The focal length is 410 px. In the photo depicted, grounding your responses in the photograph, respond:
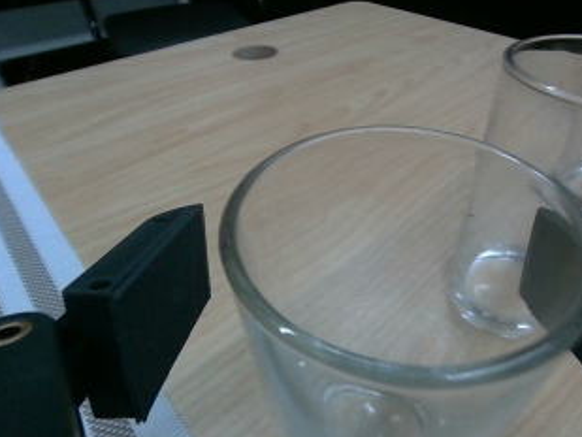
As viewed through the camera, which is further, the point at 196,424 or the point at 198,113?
the point at 198,113

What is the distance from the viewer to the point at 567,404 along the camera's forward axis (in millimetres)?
144

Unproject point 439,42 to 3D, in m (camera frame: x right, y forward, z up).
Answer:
(0.168, 0.443, 0.198)

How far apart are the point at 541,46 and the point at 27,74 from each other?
1.894m

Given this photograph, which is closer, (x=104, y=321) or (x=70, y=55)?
(x=104, y=321)

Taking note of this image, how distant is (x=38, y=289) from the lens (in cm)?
20.9

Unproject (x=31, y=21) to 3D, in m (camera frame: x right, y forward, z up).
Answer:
(-0.856, 1.439, 0.655)

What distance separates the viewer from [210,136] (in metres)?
0.315

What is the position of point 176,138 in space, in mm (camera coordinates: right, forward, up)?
(-84, 314, 60)

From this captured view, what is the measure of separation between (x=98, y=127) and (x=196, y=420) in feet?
0.854

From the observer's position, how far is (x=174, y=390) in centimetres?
16.5

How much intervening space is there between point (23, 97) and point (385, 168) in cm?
38.7

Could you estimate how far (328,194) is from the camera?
12.3 centimetres

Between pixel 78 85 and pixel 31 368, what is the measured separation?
1.333ft

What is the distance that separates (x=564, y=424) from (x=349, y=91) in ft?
0.965

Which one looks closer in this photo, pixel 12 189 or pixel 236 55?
pixel 12 189

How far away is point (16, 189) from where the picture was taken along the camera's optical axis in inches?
10.89

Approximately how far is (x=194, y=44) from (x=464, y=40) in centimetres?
30.6

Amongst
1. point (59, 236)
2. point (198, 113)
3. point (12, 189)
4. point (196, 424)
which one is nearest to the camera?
point (196, 424)

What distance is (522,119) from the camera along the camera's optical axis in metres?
0.115

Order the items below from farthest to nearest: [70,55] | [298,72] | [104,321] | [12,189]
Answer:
[70,55] → [298,72] → [12,189] → [104,321]

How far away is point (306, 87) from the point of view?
37.1 cm

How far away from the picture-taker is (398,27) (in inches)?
19.15
